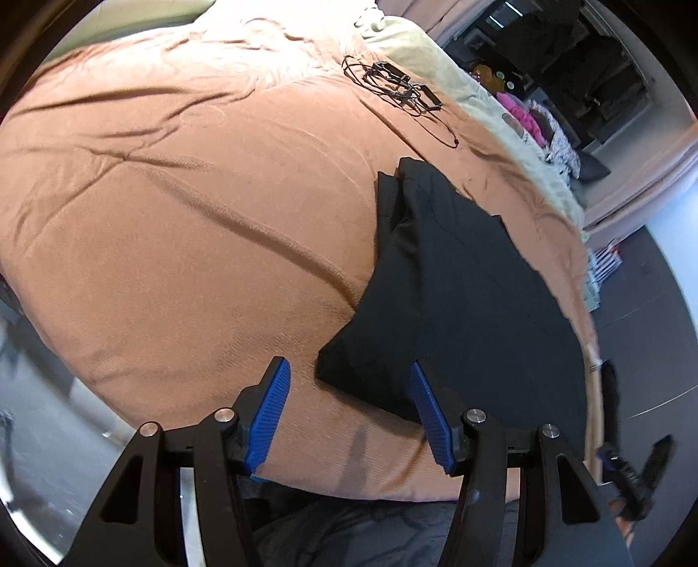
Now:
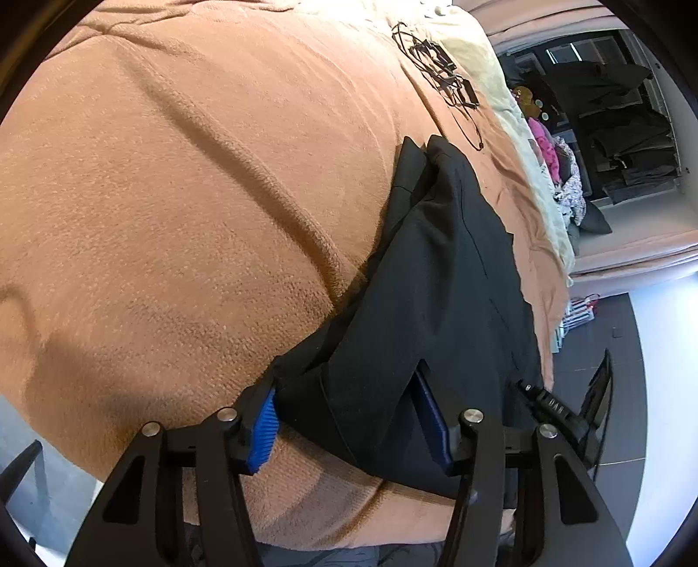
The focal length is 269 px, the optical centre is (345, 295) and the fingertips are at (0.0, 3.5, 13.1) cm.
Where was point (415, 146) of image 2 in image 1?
[387, 176]
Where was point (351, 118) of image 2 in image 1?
[333, 175]
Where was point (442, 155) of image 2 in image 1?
[405, 180]
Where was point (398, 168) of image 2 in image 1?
[378, 200]
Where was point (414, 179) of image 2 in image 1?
[391, 205]
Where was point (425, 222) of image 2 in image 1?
[400, 241]
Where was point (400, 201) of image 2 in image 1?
[384, 227]
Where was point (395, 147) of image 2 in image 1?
[373, 182]
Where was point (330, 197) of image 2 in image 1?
[336, 241]
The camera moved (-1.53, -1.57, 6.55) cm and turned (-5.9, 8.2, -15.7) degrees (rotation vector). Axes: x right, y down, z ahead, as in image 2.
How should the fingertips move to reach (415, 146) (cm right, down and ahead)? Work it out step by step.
Same point in image 1: (387, 176)
Lens distortion: large, but it has little effect on this depth
With the camera's turn undone = (387, 176) rotated by (5.9, -8.2, 15.7) degrees = (385, 156)
Disparity in x = 385 − 415 = -30 px
Pixels from centre = 385 − 345 = 40 px
Depth = (focal length × move right − pixels from centre × move ahead) ÷ disparity = (269 × (-1.53) − 40 × 6.55) ÷ (-30) = (-411.57 − 262) ÷ (-30) = -673.57 ÷ (-30) = 22.5 cm
Right of the camera ≈ 6.7 cm
Down from the camera ≈ -14.4 cm
Offset = (right, down, depth) − fingertips = (6.7, -14.4, 22.5) − (0.0, 3.5, 13.1) = (6.7, -17.9, 9.4) cm
Is that point where the fingertips would close? no
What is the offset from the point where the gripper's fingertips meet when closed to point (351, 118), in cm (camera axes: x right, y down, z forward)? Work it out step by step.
Same point in image 1: (333, 175)
Lens distortion: large, but it has little effect on this depth
With the camera's turn undone = (333, 175) rotated by (5.9, -8.2, 15.7) degrees = (332, 135)
Disparity in x = 332 − 351 = -19 px
Pixels from centre = 332 − 345 = -13 px
Depth = (focal length × move right − pixels from centre × move ahead) ÷ disparity = (269 × (-1.53) − (-13) × 6.55) ÷ (-19) = (-411.57 − (-85.15)) ÷ (-19) = -326.42 ÷ (-19) = 17.2 cm
Right of the camera ≈ 0.5 cm
Down from the camera ≈ -13.5 cm
Offset = (right, down, depth) − fingertips = (0.5, -13.5, 17.2) − (0.0, 3.5, 13.1) = (0.5, -17.0, 4.1) cm
Is that point where the fingertips would close? no
